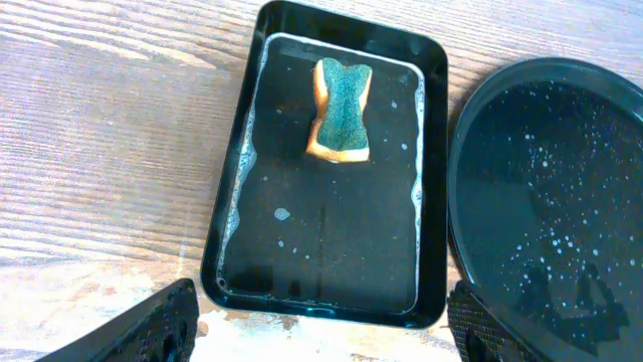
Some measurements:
Q: Does the sponge at 342,111 lie on the left-hand or right-hand side of the gripper?
[A] right
[B] left
A: [A]
Q: sideways offset the tray at 226,221 vs gripper
[A] right by 80 mm
[B] left by 80 mm
A: [B]
Q: Give the depth of the sponge at 342,111 relative to the camera.
[A] 289 mm
[B] 560 mm
A: [A]
Q: Given the gripper's current pointing direction, how far ahead of the fingertips is the tray at 226,221?
[A] 38 mm
[B] 77 mm
[C] 155 mm
A: [C]
